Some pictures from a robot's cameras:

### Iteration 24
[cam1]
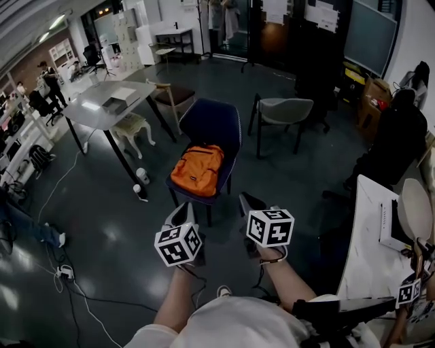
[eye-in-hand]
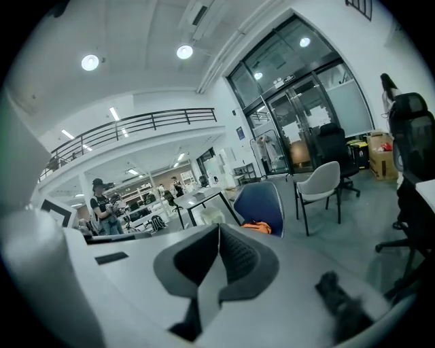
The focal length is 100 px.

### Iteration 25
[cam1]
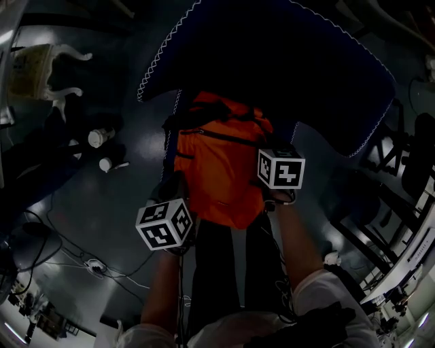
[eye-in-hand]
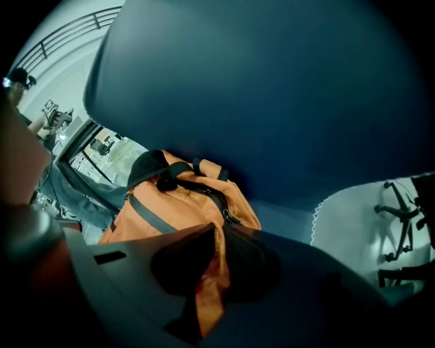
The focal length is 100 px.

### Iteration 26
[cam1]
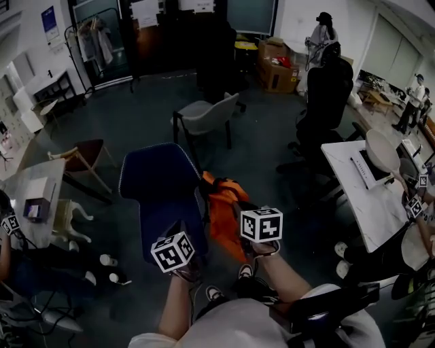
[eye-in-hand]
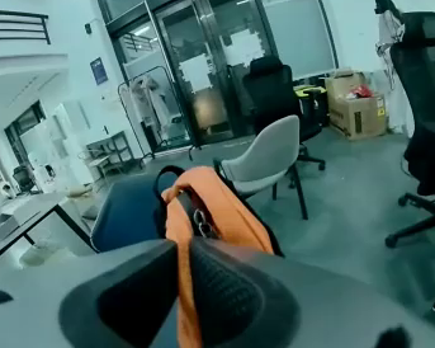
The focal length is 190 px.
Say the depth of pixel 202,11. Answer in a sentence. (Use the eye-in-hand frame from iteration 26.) The camera depth at pixel 202,11 is 2.36 metres.
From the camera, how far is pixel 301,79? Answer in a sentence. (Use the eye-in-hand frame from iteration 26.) The camera depth at pixel 301,79 is 2.71 metres.
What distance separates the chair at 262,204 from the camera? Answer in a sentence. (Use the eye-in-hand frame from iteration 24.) Relative to the camera, the chair at 262,204 sits at a depth of 0.74 metres.
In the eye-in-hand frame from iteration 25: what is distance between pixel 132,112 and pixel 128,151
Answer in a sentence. Taking depth into account, pixel 132,112 and pixel 128,151 are 0.80 metres apart.
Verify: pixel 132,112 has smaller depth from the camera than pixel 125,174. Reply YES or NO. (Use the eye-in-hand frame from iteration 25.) YES
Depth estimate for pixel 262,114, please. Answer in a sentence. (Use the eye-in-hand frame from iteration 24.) Pixel 262,114 appears at a camera distance of 3.12 metres.
